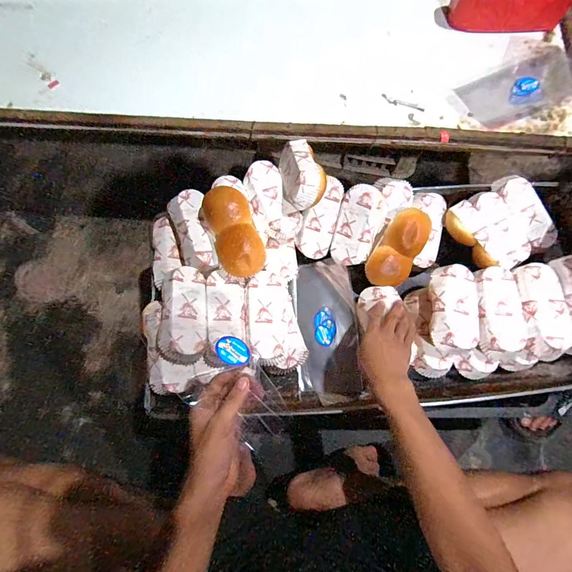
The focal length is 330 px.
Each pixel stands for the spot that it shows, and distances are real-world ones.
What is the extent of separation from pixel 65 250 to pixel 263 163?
0.552 meters

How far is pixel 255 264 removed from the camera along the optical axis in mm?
500

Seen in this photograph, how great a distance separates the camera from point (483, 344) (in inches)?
20.22

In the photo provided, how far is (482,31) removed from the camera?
0.647 m

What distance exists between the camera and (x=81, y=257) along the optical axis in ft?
2.652

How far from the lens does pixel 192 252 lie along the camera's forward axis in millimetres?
525

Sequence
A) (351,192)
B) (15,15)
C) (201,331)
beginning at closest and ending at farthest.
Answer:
(201,331), (351,192), (15,15)

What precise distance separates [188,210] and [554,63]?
754mm

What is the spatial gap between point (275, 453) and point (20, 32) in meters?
0.929

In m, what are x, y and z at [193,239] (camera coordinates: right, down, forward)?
(-0.148, -0.073, 0.521)

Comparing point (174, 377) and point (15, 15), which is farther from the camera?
point (15, 15)

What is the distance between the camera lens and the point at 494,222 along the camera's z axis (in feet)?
1.953

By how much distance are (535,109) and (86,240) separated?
0.981m

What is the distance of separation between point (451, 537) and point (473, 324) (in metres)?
0.288

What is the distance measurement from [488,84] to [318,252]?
43.7 centimetres

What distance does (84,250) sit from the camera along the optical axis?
810 mm

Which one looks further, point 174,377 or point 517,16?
point 517,16

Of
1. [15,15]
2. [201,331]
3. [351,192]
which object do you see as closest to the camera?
[201,331]

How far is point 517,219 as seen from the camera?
59.4 cm

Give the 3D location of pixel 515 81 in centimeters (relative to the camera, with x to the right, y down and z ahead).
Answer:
(42.1, -37.6, 60.0)

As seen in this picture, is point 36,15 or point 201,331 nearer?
point 201,331

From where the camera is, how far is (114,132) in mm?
696

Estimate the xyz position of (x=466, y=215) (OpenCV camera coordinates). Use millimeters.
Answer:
(318, -125, 575)
